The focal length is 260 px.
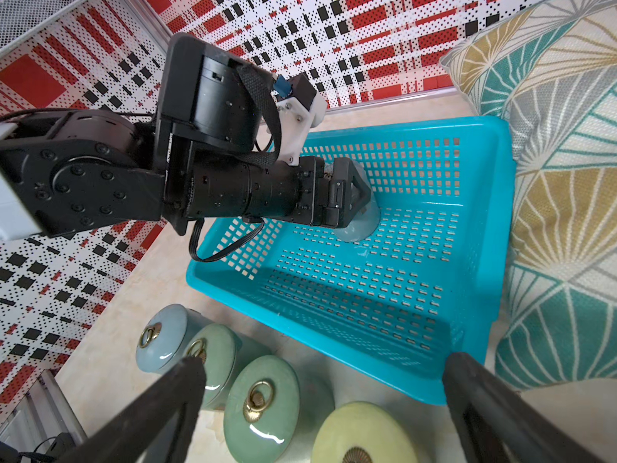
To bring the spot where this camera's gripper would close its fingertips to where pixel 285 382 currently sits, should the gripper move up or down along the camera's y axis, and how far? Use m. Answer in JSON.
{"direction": "down", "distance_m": 0.079}

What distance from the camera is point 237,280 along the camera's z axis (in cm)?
40.8

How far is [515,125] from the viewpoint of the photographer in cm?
22.1

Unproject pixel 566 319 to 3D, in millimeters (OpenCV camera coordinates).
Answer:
(151, 48, 145)

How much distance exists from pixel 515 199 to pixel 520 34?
0.595 feet

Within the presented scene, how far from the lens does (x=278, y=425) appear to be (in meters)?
0.223

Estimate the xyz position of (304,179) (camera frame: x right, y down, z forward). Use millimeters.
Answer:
(-4, -51, 275)

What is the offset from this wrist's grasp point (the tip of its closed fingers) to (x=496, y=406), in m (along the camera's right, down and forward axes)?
(0.043, -0.007, -0.031)

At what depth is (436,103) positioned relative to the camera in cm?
51.5

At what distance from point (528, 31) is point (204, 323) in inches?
19.69

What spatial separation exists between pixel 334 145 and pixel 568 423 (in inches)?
14.27

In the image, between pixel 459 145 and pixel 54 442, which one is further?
pixel 54 442

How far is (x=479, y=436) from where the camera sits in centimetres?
7.7

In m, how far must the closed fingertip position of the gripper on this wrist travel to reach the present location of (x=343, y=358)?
0.120

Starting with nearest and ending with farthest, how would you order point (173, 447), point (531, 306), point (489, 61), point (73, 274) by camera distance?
point (173, 447)
point (531, 306)
point (489, 61)
point (73, 274)

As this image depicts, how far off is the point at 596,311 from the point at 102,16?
93.8 centimetres

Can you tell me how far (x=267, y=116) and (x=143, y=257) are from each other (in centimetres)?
61.9

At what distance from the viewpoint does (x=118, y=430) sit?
0.066 meters

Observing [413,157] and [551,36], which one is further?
[413,157]

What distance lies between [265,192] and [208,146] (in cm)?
6.5

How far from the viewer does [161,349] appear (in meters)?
0.335

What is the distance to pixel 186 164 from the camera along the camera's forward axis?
0.198 m

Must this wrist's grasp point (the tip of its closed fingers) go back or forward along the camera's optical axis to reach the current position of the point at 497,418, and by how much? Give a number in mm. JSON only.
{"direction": "back", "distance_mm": 31}

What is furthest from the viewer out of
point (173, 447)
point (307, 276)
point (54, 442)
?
point (54, 442)

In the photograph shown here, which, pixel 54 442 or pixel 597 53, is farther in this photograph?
pixel 54 442

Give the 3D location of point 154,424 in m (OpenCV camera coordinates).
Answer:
(-0.043, 0.050, 0.075)

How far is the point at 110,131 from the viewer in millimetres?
172
